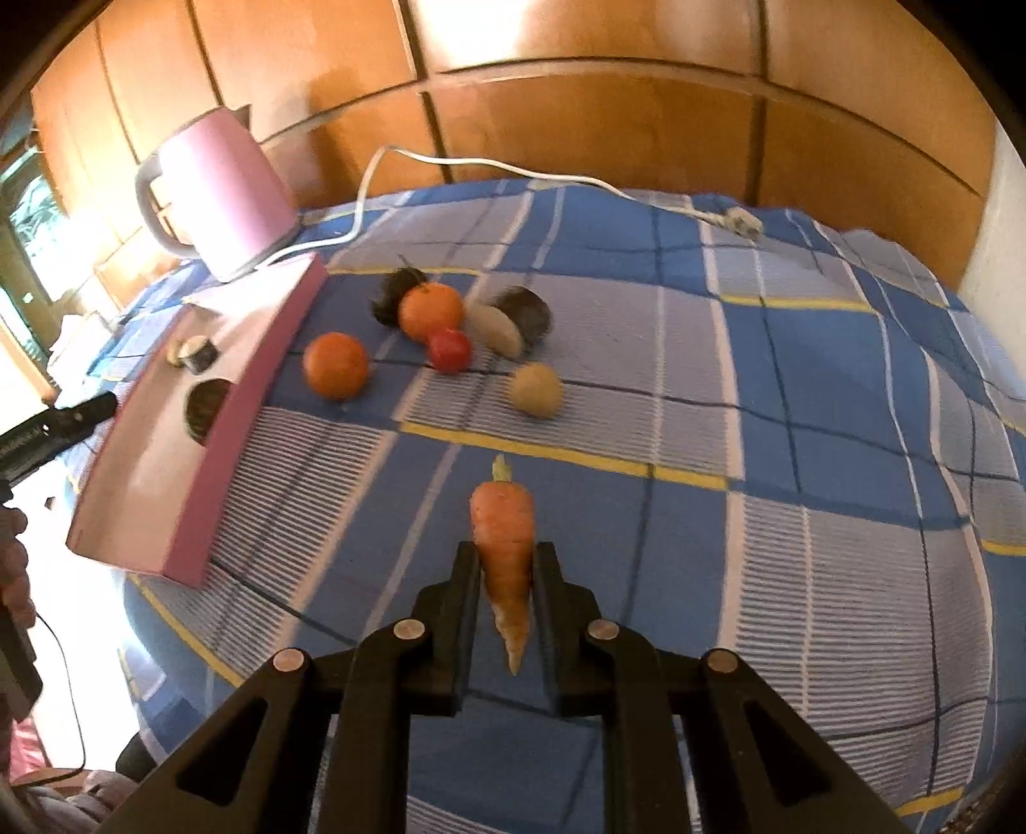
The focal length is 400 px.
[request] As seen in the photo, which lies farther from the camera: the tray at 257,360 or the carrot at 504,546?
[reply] The tray is farther.
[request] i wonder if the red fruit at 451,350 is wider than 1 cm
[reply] yep
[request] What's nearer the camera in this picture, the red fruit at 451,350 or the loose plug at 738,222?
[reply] The red fruit.
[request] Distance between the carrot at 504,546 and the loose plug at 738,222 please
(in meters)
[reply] My estimate is 0.341 m.
